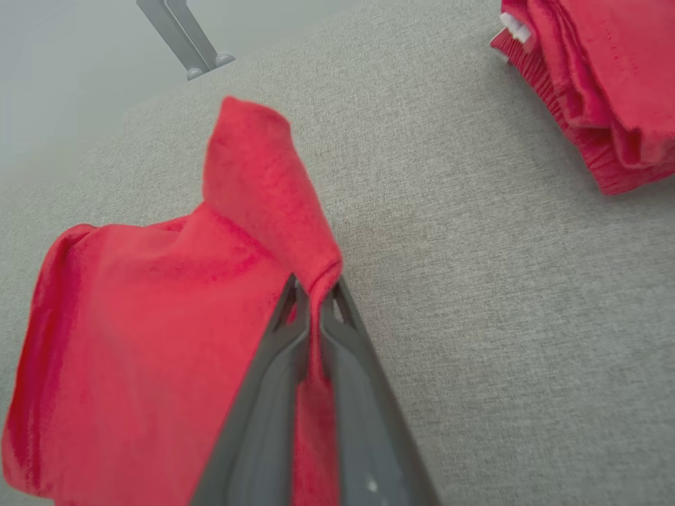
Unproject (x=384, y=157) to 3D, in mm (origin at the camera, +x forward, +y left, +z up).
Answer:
(215, -28, 58)

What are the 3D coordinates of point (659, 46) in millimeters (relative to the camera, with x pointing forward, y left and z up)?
(143, -128, 82)

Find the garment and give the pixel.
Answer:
(168, 315)

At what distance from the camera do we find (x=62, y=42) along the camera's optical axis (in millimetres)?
581

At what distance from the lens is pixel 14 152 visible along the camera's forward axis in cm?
74.8

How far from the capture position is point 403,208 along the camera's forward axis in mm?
194

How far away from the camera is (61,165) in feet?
1.200

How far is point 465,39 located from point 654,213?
0.166 m

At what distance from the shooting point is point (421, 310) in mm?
169

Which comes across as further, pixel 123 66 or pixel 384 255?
pixel 123 66

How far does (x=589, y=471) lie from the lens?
0.427 ft

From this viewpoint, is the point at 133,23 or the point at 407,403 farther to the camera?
the point at 133,23

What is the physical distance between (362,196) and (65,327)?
0.598 ft

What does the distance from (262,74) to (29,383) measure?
295 millimetres

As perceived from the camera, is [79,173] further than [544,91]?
Yes

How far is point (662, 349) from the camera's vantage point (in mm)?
138

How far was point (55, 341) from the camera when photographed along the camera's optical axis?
17.4 centimetres

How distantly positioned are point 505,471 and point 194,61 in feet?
2.568
